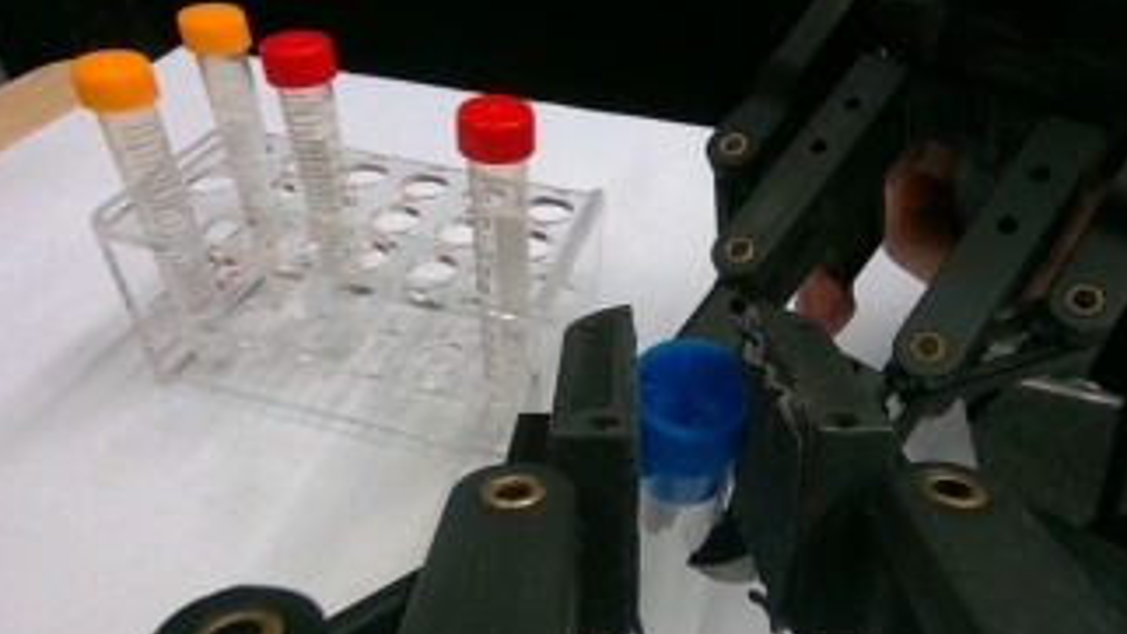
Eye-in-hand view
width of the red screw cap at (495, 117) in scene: 0.7 in
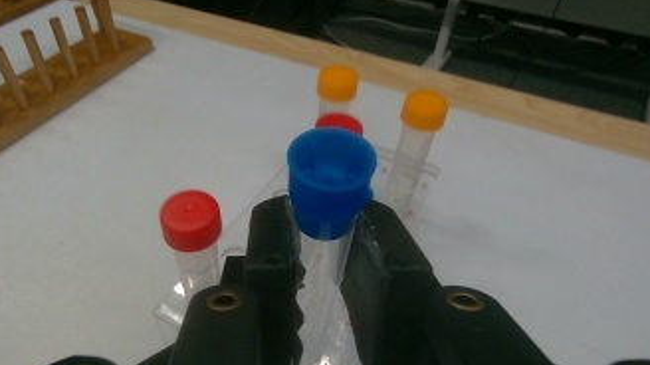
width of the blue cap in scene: 0.5 in
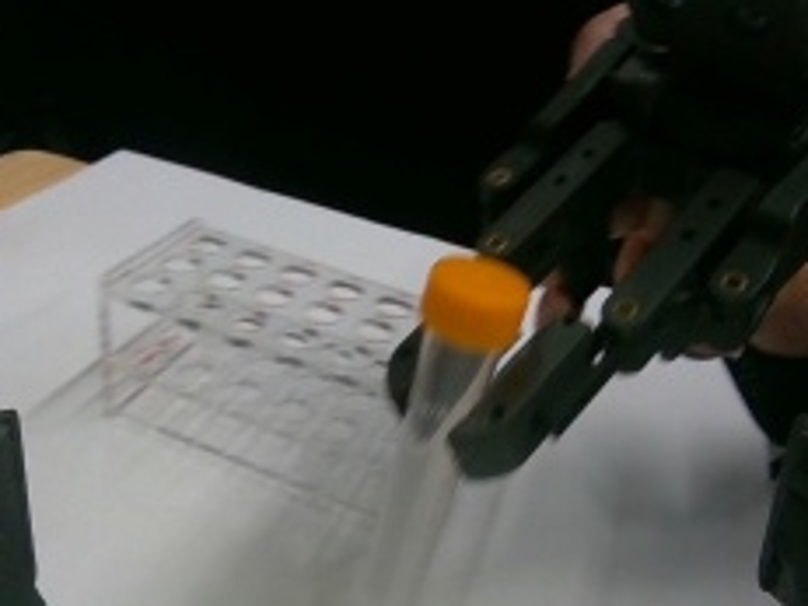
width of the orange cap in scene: 0.8 in
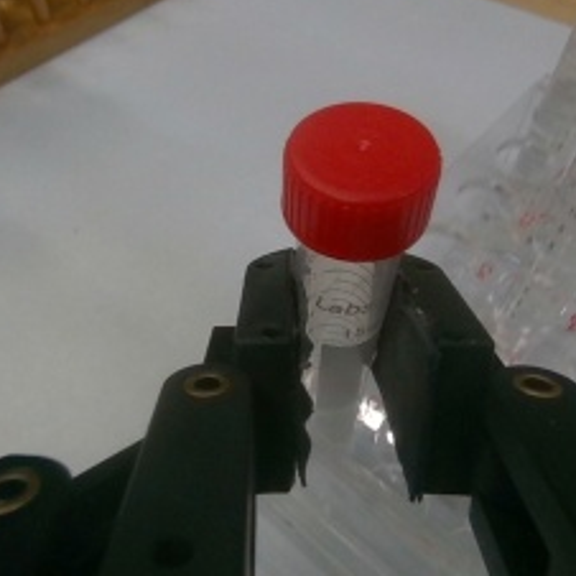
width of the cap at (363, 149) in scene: 0.7 in
